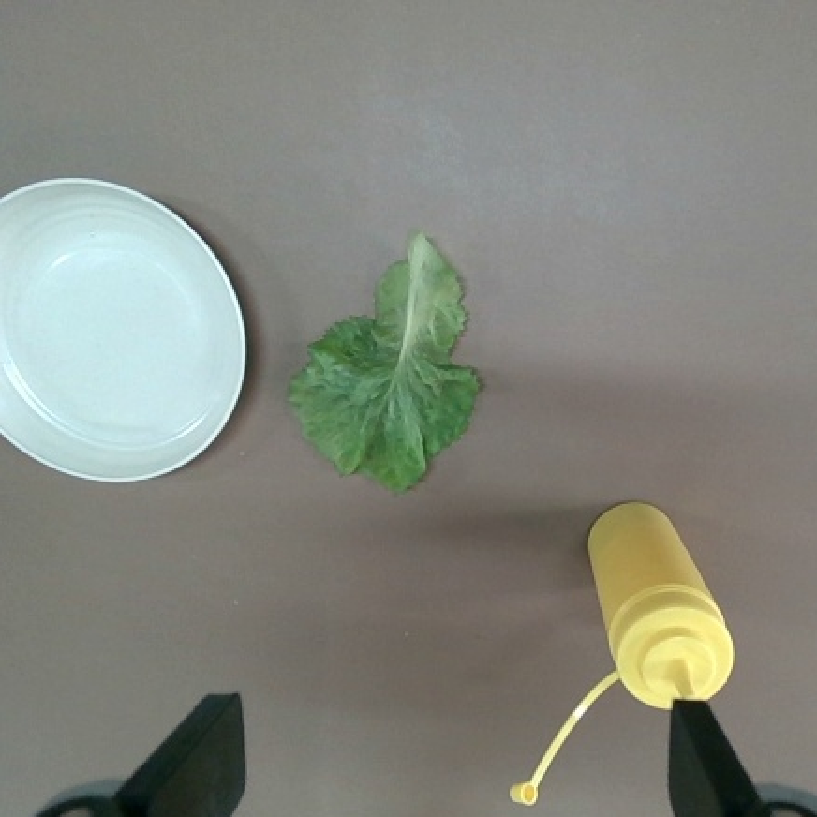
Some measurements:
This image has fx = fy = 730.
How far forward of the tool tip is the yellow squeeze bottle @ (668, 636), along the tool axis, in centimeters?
Approximately 19.7cm.
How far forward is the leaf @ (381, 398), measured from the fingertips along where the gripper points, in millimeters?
Something like 351mm.
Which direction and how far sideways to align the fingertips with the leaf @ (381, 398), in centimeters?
Roughly 7.7cm to the left.
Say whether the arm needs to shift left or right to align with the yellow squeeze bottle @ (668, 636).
Right, judging by the image.
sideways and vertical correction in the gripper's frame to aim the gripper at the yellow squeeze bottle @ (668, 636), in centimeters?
Move 9.1cm to the right and 5.6cm down.
